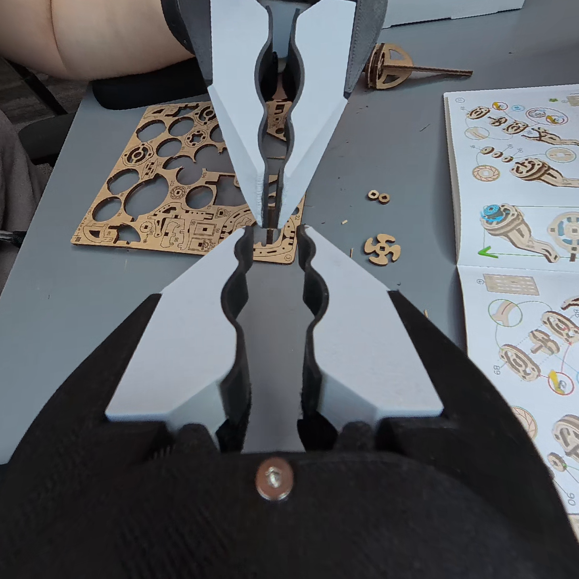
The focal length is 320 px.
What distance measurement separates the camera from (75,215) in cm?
26.7

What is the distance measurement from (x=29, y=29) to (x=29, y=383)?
32.0cm

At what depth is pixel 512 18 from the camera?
26.2cm

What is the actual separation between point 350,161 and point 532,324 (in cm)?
15.4

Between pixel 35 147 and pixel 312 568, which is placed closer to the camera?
pixel 312 568

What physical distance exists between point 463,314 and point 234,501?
168 millimetres

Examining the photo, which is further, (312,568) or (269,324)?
(269,324)

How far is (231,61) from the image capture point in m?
0.12

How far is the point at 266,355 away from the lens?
0.634 ft

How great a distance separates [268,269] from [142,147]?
0.594 ft

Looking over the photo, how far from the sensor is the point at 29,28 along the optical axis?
0.27 m

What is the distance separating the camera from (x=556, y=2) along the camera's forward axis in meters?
0.26

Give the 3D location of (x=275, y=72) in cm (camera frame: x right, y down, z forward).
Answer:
(-0.9, -13.2, 17.9)

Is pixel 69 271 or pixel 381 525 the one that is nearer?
pixel 381 525

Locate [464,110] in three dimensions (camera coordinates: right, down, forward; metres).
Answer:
(0.130, -0.134, 0.227)

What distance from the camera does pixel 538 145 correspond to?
0.653 ft

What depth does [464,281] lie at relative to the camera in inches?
7.23

